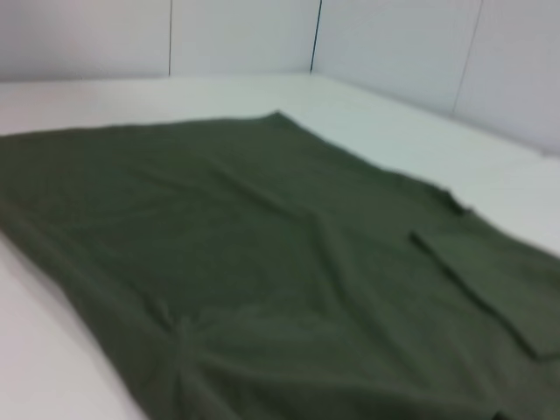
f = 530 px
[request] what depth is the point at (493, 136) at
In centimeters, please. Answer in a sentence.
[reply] The point at (493, 136) lies at roughly 97.1 centimeters from the camera.
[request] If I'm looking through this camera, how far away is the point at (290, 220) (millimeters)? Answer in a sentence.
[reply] The point at (290, 220) has a depth from the camera of 538 millimeters.
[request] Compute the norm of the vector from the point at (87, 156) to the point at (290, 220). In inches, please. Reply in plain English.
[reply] Straight-line distance, the point at (87, 156) to the point at (290, 220): 10.3 inches.
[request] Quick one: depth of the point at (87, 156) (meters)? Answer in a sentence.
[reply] In camera coordinates, the point at (87, 156) has a depth of 0.625 meters.
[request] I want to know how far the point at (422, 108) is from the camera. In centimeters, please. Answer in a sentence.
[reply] The distance from the camera to the point at (422, 108) is 108.7 centimeters.
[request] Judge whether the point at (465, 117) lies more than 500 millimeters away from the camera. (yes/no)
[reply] yes
